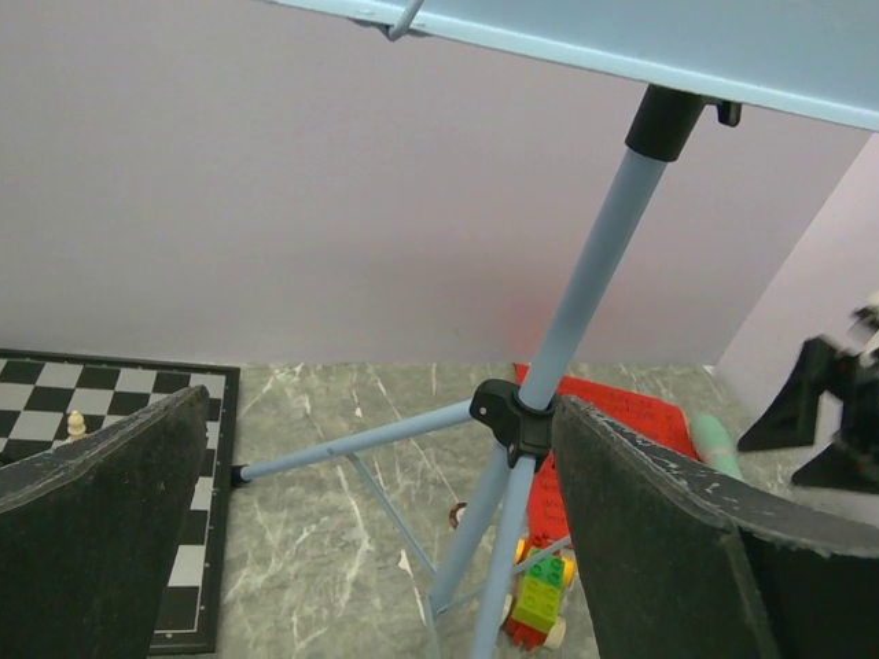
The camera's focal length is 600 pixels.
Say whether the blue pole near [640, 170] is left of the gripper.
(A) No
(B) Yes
(A)
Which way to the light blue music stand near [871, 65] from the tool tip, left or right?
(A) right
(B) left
(A)
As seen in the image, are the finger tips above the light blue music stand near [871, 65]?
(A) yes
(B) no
(B)
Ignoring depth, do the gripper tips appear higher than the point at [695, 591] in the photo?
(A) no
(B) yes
(B)
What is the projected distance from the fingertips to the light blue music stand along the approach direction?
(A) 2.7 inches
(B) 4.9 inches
(B)
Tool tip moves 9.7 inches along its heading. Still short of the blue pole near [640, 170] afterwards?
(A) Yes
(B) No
(B)
